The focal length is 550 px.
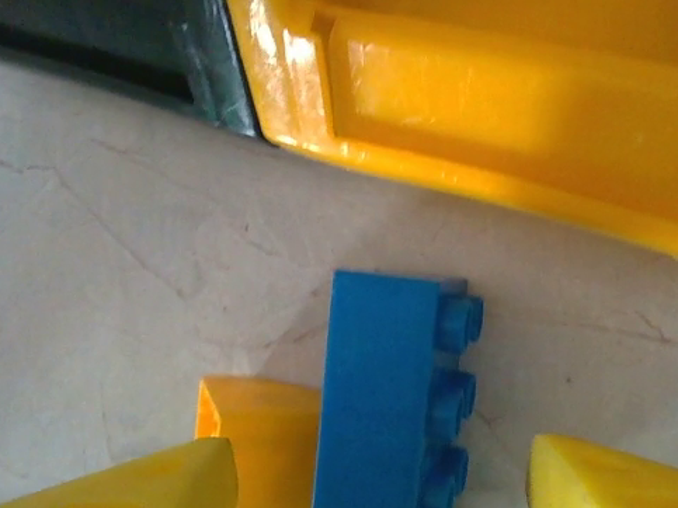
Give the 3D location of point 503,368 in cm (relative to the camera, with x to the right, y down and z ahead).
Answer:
(3.6, 2.5, 11.7)

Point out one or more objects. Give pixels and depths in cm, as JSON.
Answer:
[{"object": "blue brick", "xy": [381, 341], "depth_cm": 9.5}]

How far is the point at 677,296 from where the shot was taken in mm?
105

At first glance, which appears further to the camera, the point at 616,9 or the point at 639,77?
the point at 616,9

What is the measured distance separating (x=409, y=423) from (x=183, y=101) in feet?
0.244

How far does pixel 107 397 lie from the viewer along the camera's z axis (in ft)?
0.517

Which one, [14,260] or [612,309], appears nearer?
[612,309]

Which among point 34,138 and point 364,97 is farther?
point 34,138

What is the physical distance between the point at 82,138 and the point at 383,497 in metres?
0.131

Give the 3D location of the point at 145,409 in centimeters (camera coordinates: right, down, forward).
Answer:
(-5.3, 4.2, 15.3)

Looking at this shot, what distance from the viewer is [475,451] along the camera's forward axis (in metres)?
0.119

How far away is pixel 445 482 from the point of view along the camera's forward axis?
97 mm

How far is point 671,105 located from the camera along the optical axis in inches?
2.58

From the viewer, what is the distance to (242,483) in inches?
4.36

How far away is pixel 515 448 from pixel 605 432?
0.019m

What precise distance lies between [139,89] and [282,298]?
2.24 inches

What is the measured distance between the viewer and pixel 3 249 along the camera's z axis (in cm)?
17.4

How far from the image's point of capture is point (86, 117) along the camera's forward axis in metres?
0.163
